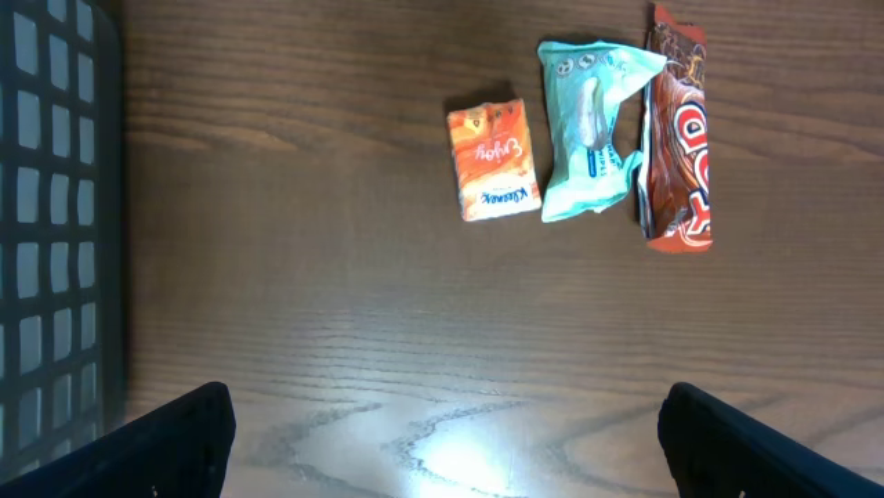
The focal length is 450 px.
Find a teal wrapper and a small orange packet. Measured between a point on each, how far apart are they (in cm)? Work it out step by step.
Teal wrapper: pixel (600, 71), depth: about 28.4 cm
Small orange packet: pixel (486, 126), depth: about 29.5 cm
Offset across the image: about 7.8 cm
Depth offset = 29.5 - 28.4 = 1.1 cm
Straight-line distance = sqrt(offset across the image^2 + depth offset^2) = sqrt(7.8^2 + 1.1^2) = 7.9 cm
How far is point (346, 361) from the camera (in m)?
0.32
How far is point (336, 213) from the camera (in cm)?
32.1
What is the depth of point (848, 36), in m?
0.34
